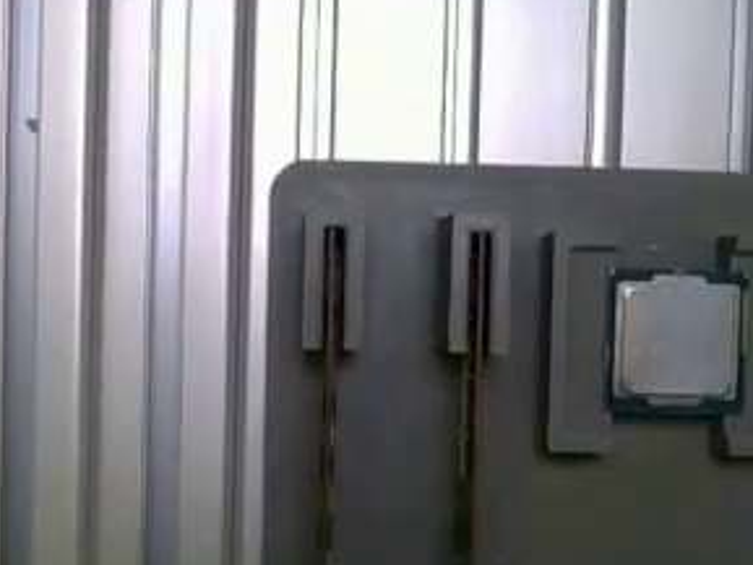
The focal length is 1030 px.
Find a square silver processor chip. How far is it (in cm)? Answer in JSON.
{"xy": [676, 347], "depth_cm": 26.3}
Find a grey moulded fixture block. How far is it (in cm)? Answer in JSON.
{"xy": [582, 261], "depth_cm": 26.7}
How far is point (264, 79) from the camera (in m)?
0.277
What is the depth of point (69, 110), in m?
0.277
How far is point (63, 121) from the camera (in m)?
0.277
